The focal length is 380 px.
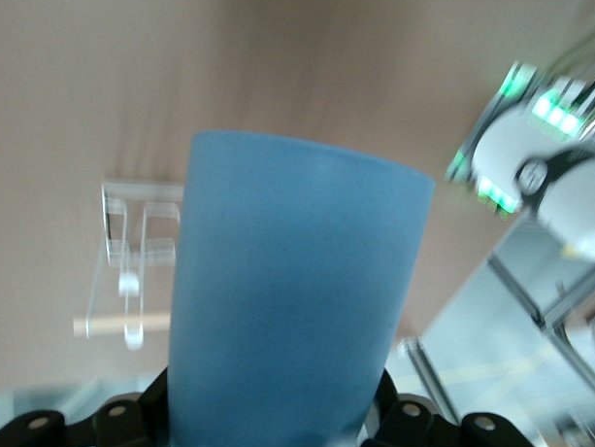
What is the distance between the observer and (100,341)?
69.7cm

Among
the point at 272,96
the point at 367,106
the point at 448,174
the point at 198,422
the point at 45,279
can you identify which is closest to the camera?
the point at 198,422

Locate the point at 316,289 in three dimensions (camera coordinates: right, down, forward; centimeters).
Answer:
(0.4, 1.4, 8.3)

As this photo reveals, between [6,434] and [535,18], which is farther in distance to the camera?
[535,18]

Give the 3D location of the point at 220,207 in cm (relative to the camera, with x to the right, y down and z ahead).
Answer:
(-1.7, -0.3, 8.3)

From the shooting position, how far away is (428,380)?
3.204ft

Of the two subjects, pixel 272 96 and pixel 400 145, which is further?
pixel 400 145

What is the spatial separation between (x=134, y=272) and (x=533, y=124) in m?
0.648

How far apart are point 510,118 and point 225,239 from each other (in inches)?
24.32

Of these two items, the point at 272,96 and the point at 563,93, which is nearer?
the point at 272,96

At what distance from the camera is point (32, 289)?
0.571 metres

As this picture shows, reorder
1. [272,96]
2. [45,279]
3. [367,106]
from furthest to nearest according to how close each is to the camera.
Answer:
1. [45,279]
2. [367,106]
3. [272,96]

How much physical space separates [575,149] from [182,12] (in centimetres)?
52.1

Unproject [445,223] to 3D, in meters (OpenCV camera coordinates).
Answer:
(0.287, 0.001, 0.726)

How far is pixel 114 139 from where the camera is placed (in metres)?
0.452

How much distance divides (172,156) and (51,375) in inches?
21.55

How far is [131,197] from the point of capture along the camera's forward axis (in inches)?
20.03

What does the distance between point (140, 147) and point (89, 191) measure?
0.311 feet

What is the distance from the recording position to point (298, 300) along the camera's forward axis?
0.083 meters

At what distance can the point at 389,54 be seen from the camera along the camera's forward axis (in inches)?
18.49

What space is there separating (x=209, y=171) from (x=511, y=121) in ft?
2.001

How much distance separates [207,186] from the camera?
0.280 feet

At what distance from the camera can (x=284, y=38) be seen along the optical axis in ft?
1.394
